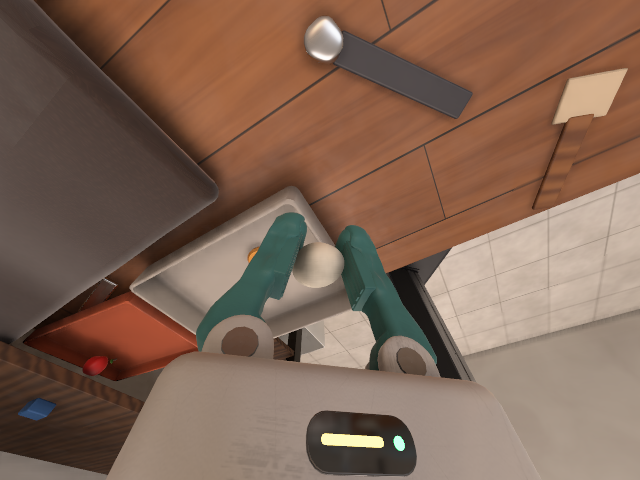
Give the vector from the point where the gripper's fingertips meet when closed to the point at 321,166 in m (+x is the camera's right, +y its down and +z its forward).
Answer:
(0.002, -0.093, 0.172)

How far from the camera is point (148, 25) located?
21.9 cm

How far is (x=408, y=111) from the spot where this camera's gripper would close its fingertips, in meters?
0.225

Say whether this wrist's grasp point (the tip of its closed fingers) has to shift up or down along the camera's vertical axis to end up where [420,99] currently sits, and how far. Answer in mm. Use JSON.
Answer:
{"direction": "up", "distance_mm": 152}

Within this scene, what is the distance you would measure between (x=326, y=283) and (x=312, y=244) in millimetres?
20

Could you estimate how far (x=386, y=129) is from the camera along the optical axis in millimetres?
272

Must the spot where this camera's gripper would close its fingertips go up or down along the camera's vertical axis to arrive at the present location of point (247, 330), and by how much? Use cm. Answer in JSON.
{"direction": "down", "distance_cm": 2.7}

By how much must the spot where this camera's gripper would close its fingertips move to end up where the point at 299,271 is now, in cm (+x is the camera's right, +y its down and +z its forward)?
(-1.0, 1.7, -1.5)

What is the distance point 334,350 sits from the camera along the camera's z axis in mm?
1937

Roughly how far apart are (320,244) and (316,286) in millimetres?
20

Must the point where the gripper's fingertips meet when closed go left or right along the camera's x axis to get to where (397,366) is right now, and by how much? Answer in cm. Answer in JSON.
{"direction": "right", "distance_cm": 2.2}

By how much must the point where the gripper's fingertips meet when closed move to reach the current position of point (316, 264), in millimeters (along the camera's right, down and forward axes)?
(-2, 13, -20)

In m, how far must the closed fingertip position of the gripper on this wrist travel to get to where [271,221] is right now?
0.223

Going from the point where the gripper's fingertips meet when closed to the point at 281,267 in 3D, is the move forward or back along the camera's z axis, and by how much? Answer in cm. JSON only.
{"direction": "back", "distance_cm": 3.6}

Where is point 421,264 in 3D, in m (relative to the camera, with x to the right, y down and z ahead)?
(0.484, 0.117, 1.088)

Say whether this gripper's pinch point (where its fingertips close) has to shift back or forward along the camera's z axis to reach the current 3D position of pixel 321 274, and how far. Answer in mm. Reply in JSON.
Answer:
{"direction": "back", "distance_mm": 19}

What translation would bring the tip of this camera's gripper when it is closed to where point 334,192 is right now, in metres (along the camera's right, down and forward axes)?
(0.020, -0.064, 0.192)

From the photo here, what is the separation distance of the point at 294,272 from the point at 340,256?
2.5cm

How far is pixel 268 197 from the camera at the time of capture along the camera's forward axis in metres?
0.319

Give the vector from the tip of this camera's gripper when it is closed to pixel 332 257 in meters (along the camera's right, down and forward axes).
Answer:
(0.006, 0.010, -0.018)
